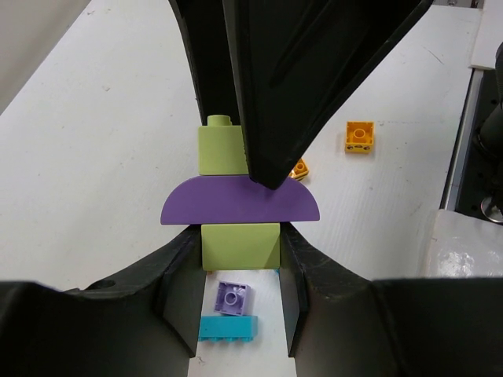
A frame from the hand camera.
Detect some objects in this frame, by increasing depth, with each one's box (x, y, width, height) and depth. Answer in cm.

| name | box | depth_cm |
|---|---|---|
| blue toy block | [199, 316, 59, 26] | 29.5 |
| orange toy block | [345, 122, 29, 31] | 37.0 |

